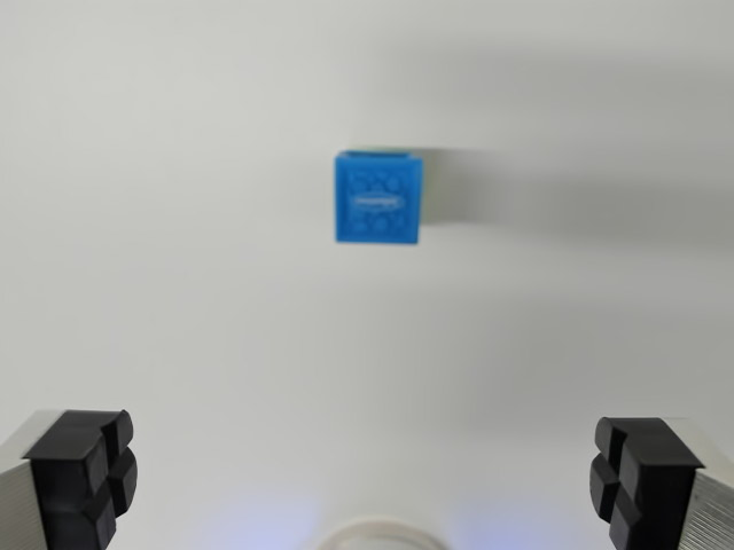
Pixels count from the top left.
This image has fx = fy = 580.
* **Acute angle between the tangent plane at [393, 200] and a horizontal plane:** 2°
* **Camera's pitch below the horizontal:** 74°
